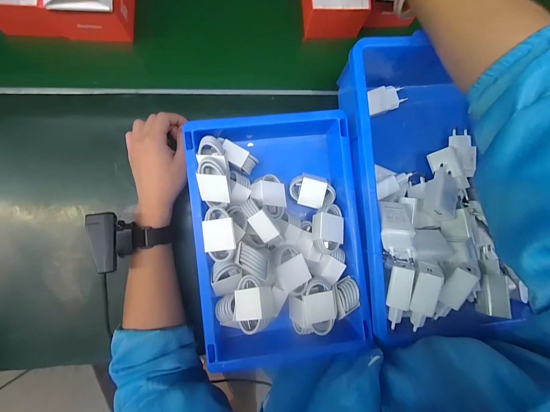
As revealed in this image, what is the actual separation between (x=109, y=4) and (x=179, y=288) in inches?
15.17

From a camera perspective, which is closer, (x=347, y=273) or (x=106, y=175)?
(x=347, y=273)

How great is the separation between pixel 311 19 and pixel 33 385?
173.8cm

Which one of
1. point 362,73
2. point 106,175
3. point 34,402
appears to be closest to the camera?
point 362,73

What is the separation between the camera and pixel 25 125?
352 millimetres

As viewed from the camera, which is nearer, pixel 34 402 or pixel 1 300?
pixel 1 300

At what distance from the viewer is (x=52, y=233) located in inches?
13.89

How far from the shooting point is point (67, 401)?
117.3cm

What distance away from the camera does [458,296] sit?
0.271 m

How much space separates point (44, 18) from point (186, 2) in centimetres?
21.3

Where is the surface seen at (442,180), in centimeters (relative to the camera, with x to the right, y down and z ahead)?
(22.1, -3.3, 31.7)

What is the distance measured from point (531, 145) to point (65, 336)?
61.7 cm

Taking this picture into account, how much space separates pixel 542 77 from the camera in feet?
0.626

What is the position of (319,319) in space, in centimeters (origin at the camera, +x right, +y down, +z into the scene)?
(5.5, 14.1, 29.8)

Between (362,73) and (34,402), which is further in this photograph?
(34,402)

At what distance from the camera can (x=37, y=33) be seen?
1.121ft

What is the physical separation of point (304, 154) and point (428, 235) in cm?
20.3

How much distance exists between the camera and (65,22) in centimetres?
33.0

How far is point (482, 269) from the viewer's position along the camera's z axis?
29.6cm

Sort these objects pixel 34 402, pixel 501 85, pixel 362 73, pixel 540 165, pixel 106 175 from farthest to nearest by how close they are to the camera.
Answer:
pixel 34 402 > pixel 106 175 > pixel 362 73 > pixel 501 85 > pixel 540 165

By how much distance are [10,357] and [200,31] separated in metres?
0.599

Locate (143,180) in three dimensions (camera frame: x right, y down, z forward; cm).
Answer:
(-16.8, -3.2, 30.7)

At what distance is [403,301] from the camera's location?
270mm
